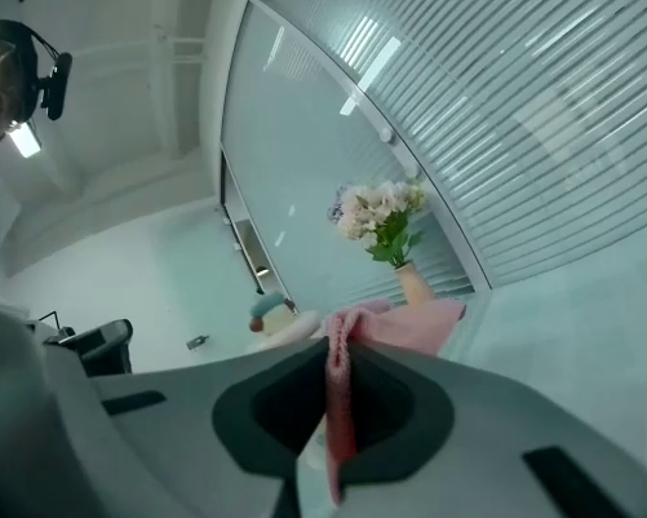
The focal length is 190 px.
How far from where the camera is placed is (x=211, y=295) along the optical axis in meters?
1.863

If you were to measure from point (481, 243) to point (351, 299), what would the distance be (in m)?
0.505

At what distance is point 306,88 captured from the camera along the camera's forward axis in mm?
486

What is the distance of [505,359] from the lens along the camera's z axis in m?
0.154

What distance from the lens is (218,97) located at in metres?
1.039

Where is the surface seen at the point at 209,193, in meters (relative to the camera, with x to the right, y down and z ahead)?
(-1.459, -0.808, 2.222)

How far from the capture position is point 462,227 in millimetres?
325

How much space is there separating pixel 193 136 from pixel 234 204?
1214mm

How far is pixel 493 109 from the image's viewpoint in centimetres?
19.3

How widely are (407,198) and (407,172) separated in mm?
89

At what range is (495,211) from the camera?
27.0cm

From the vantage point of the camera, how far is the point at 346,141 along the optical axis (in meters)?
0.465

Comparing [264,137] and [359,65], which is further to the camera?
[264,137]

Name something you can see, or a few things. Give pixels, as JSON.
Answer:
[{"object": "drink container", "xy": [289, 326]}, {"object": "pink cloth", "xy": [403, 328]}]

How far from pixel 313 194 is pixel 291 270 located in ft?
1.772

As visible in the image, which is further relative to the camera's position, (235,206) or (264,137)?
(235,206)

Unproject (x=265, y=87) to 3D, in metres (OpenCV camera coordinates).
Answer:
(-0.271, -0.735, 0.649)

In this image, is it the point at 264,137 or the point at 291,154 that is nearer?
the point at 291,154
